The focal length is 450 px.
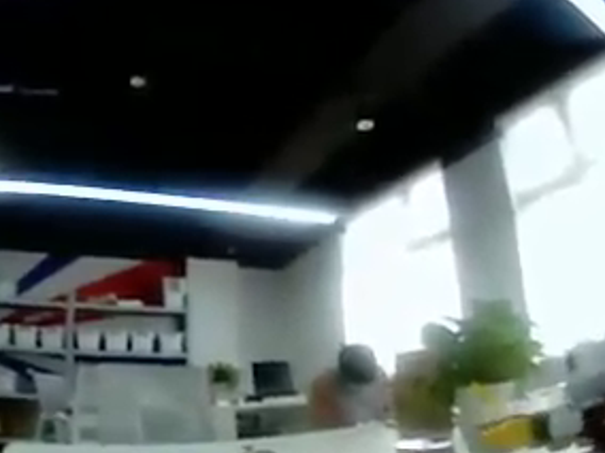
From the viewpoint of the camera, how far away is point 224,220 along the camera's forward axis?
5216 mm

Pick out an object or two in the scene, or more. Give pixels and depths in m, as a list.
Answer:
- potted plant (469, 366): 1.079 m

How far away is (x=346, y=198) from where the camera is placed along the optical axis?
15.235 ft

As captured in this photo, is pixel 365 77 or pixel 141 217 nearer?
pixel 365 77

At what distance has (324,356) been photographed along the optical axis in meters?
5.019

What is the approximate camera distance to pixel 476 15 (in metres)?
2.385

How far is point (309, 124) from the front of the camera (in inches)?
137.60

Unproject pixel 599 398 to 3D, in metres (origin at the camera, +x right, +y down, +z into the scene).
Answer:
(0.304, 0.167, 0.354)

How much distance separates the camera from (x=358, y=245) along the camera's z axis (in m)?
4.723

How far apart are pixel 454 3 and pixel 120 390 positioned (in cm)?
264.0

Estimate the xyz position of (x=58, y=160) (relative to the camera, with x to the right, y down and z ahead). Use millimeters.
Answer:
(-2224, -655, 3627)

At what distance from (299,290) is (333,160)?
235.0cm

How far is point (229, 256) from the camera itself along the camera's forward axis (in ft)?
19.881

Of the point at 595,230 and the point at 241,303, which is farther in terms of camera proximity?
the point at 241,303

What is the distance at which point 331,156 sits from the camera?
392.5 cm

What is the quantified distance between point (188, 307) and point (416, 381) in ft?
15.295

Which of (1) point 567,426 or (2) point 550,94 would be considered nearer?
(1) point 567,426

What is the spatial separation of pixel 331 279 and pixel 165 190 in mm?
2132
